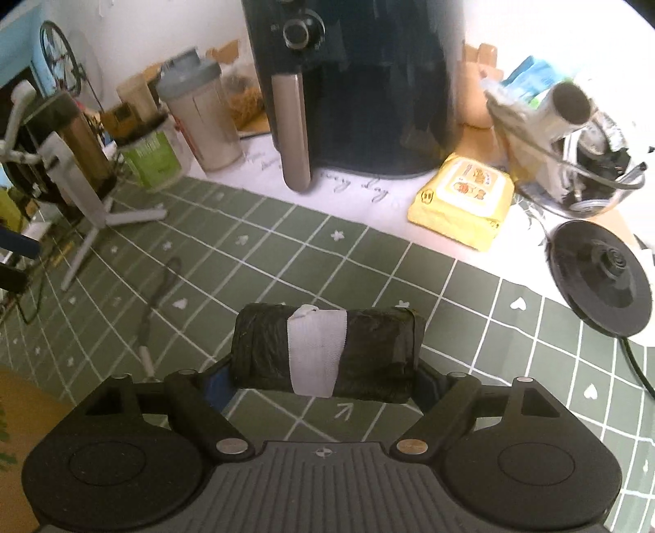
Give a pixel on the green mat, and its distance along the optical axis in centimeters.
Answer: column 368, row 262, 29.0 cm
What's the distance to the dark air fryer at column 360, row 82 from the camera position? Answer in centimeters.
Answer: 26.0
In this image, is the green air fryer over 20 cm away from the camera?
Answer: can't see any green air fryer
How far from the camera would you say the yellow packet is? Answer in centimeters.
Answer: 26.9
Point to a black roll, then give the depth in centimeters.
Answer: column 327, row 352, 11.6 cm
